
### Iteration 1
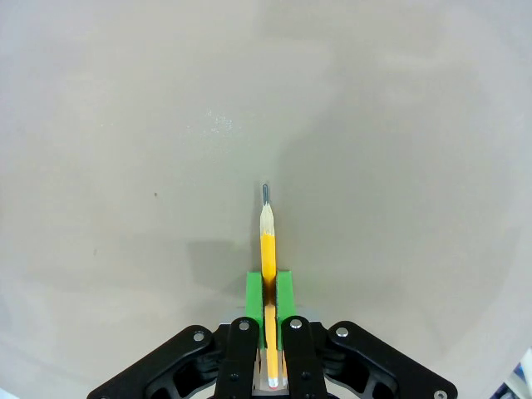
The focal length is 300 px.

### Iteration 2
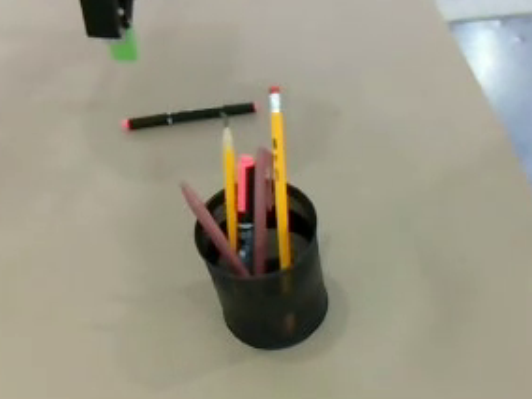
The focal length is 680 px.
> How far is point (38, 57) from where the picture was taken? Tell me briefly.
Point (38, 57) is at a depth of 78.9 cm.
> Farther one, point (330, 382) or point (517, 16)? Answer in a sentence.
Of the pair point (330, 382) and point (517, 16), the one farther out is point (517, 16).
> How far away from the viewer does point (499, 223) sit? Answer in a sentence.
From the viewpoint of this photo, point (499, 223) is 53.8 cm away.
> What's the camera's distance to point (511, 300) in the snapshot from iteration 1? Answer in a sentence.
The z-distance from the camera to point (511, 300) in the snapshot from iteration 1 is 16.7 cm.
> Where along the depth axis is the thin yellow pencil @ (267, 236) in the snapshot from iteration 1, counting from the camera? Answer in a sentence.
The z-distance from the camera to the thin yellow pencil @ (267, 236) in the snapshot from iteration 1 is 14.1 cm.
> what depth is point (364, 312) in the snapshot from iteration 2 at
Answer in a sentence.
Point (364, 312) in the snapshot from iteration 2 sits 50.5 cm from the camera.
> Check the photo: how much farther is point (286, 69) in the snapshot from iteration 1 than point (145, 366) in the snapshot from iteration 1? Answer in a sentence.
Along the optical axis, point (286, 69) in the snapshot from iteration 1 lies beyond point (145, 366) in the snapshot from iteration 1 by 2.0 cm.
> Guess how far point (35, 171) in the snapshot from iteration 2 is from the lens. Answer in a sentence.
The camera is separated from point (35, 171) in the snapshot from iteration 2 by 66.0 cm.
